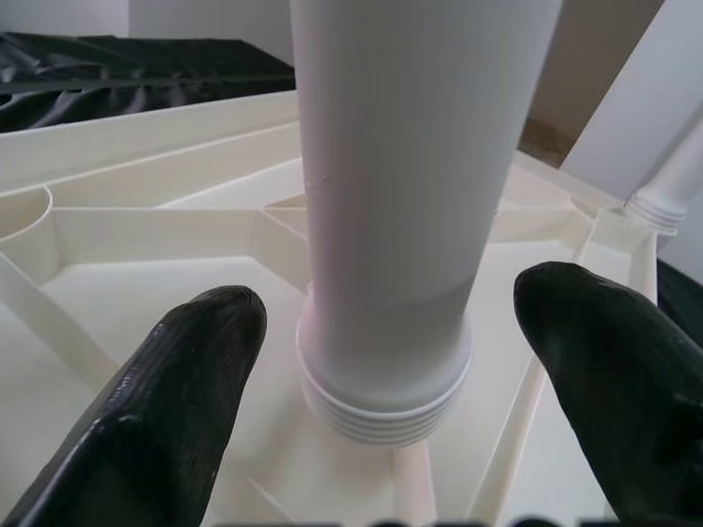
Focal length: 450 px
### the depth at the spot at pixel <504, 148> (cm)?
6.2 centimetres

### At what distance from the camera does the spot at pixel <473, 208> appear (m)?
0.067 metres

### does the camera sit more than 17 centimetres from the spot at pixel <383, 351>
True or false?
False

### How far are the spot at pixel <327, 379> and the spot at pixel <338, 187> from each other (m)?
0.046 metres

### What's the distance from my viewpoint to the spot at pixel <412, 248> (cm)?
7.0 centimetres

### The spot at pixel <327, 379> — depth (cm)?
9.4 centimetres

